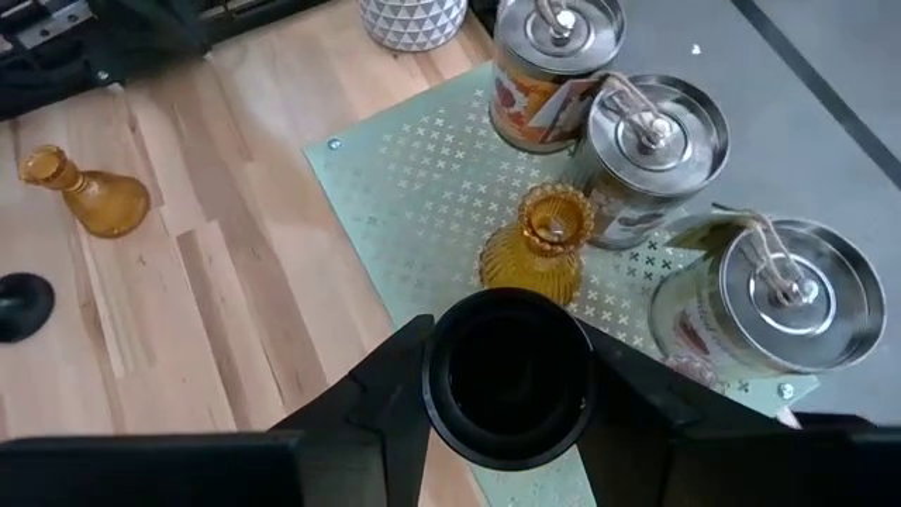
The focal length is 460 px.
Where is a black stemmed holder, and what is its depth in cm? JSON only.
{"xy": [26, 290], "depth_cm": 44.1}
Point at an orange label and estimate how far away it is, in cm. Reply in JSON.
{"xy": [539, 106], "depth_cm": 28.4}
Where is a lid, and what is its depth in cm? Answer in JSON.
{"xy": [818, 335], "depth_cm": 21.3}
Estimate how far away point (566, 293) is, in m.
0.29
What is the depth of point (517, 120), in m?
0.31
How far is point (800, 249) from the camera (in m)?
0.23
